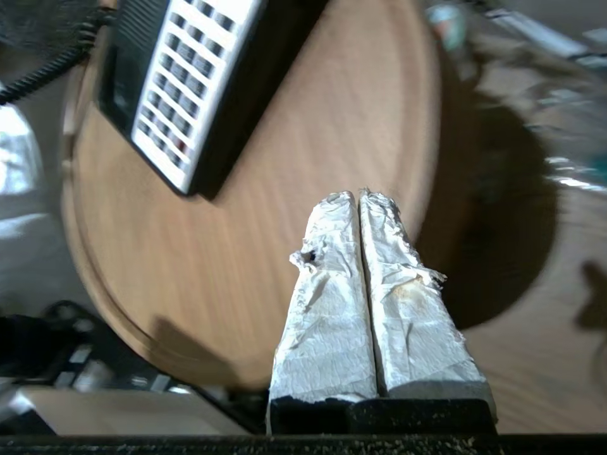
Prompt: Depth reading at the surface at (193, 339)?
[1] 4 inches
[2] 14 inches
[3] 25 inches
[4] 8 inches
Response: 2

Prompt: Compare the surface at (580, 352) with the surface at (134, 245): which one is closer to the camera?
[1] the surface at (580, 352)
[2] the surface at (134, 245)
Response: 2

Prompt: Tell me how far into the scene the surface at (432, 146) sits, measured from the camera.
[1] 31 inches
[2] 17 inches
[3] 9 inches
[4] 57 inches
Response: 3

